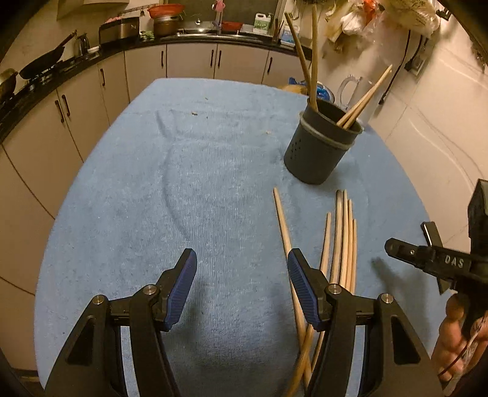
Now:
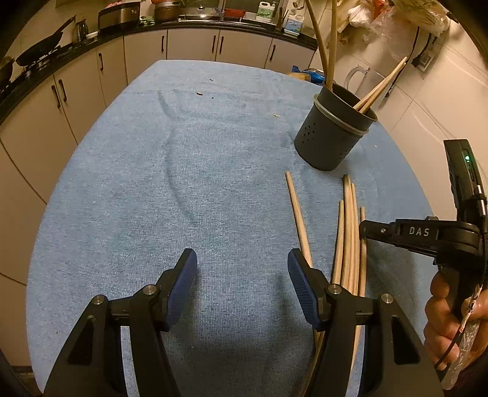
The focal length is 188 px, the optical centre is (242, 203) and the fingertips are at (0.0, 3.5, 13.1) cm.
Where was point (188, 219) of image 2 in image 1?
[182, 233]
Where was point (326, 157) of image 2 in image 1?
[313, 171]
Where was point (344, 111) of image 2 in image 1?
[327, 128]
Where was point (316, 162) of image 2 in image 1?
[304, 177]
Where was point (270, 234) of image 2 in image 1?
[257, 247]
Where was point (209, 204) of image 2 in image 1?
[201, 220]
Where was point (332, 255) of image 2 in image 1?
[318, 266]
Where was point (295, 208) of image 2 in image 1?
[281, 223]
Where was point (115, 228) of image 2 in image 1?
[117, 241]
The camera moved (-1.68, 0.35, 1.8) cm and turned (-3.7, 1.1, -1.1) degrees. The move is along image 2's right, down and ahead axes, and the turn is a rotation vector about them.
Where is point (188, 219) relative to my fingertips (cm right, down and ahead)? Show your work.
Match in image 1: (182, 233)
Lens distortion: too large to triangulate
Estimated depth ≈ 17.3 cm
Right of the camera = (x − centre x) × depth / focal length = (188 − 242) × 17.3 / 188 = -5.0 cm
Down from the camera = (y − centre y) × depth / focal length = (219 − 203) × 17.3 / 188 = 1.5 cm
From the fingertips = (right, down, depth) − fingertips = (-5.0, 1.5, 17.3) − (0.0, 3.5, 13.1) = (-5.0, -2.0, 4.2) cm
Between the fingers? no
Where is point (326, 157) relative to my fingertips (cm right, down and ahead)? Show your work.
Match in image 1: (313, 171)
Lens distortion: too large to triangulate
Estimated depth ≈ 22.3 cm
Right of the camera ≈ 11.0 cm
Down from the camera ≈ -6.0 cm
From the fingertips = (right, down, depth) − fingertips = (11.0, -6.0, 22.3) − (0.0, 3.5, 13.1) = (11.0, -9.5, 9.2) cm
Between the fingers? no
